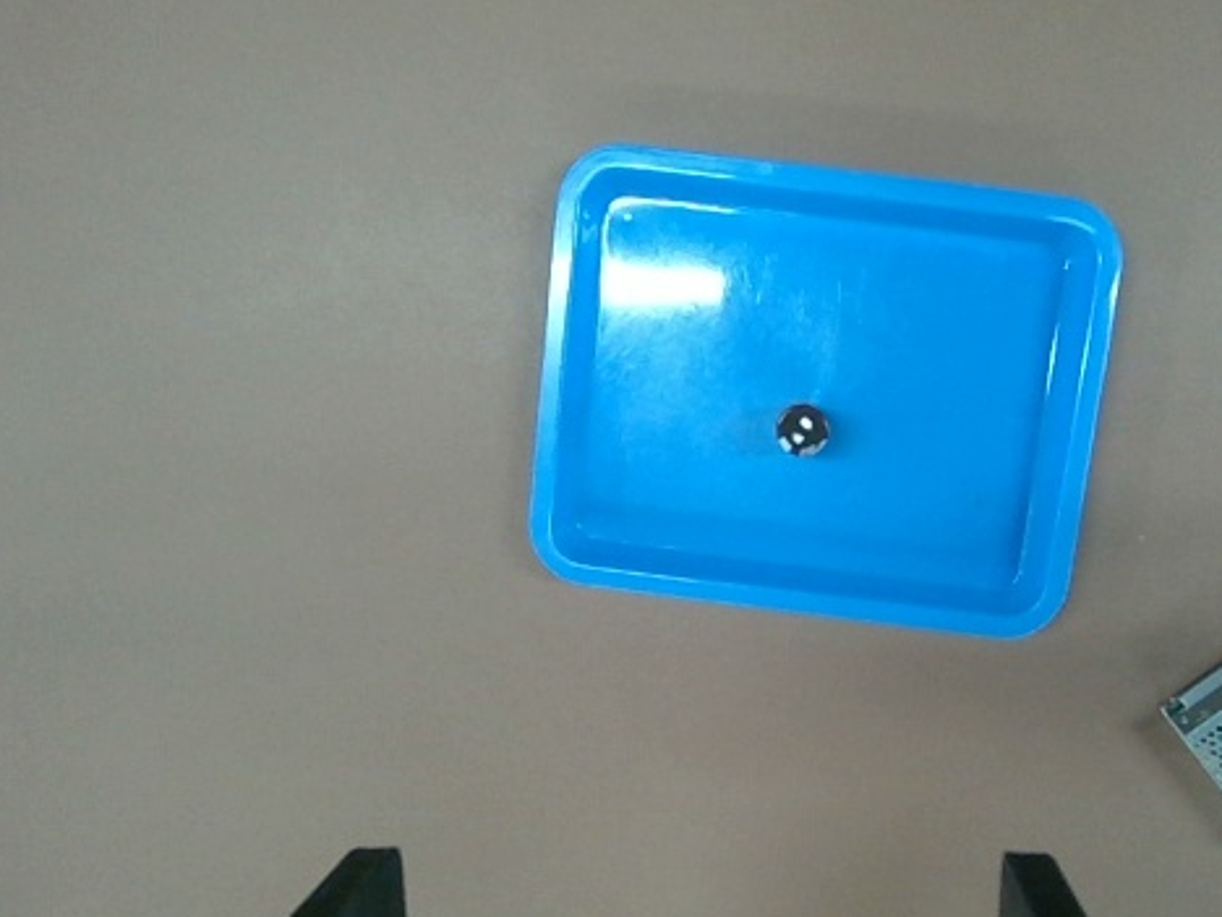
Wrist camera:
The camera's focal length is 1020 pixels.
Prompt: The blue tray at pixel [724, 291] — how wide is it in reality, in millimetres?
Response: 331 mm.

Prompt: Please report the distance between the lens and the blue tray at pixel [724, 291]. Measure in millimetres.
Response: 625 mm.

